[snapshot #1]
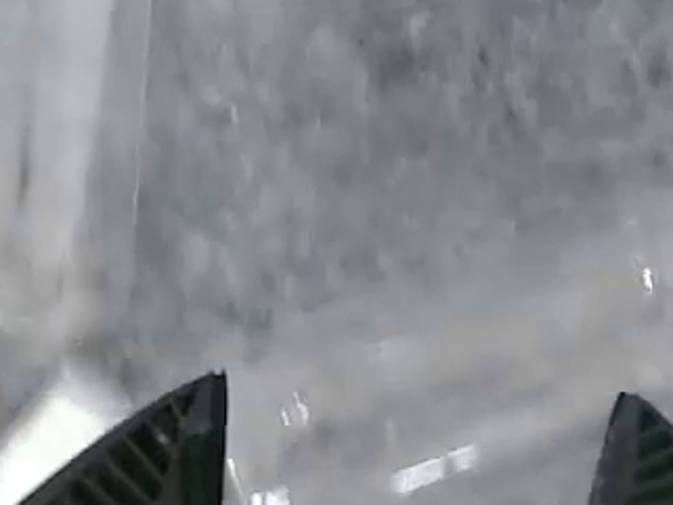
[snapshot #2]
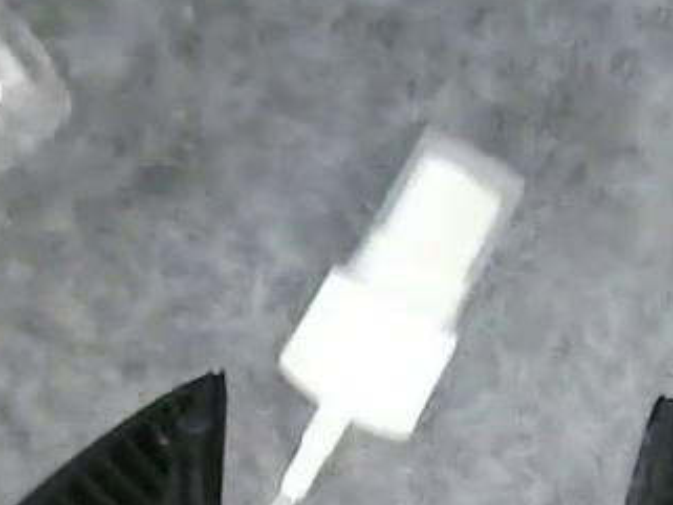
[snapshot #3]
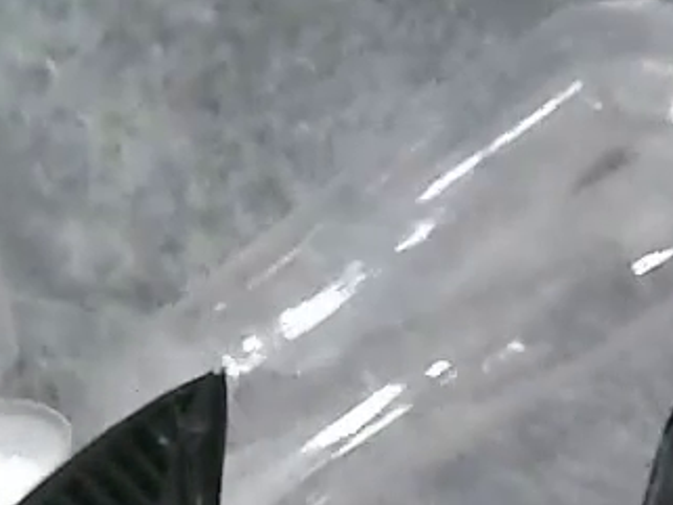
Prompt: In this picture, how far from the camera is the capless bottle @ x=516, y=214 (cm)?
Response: 15.2 cm

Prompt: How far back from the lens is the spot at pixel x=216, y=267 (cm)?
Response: 16.0 cm

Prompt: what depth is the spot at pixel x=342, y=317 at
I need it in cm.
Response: 16.2 cm

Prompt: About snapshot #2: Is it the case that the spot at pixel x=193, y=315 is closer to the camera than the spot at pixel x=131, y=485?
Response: nope

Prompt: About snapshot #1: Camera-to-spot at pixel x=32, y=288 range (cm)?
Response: 20.1 cm

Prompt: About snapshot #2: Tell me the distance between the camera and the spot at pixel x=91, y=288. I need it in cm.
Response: 17.6 cm

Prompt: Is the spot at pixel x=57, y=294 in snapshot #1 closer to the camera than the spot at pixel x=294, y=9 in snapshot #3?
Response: nope

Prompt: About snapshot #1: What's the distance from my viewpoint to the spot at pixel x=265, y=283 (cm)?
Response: 19.6 cm

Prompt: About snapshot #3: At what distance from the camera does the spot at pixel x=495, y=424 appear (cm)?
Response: 16.7 cm

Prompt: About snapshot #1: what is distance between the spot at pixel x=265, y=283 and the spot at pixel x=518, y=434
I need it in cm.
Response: 5.9 cm

